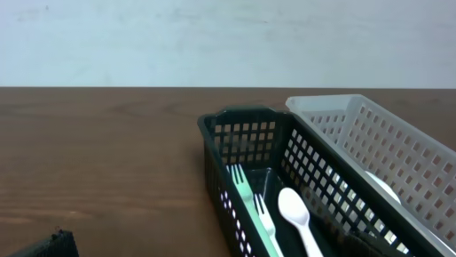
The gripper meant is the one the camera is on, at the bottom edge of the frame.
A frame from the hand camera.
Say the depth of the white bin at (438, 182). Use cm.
33.3
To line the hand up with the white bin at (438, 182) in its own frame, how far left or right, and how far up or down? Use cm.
right by 27.1, down by 11.4
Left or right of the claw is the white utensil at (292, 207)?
right
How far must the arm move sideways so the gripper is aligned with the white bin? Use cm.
right by 27.1
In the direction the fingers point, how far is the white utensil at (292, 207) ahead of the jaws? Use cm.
19.9
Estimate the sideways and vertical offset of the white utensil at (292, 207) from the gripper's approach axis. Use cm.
right by 10.0, down by 14.2
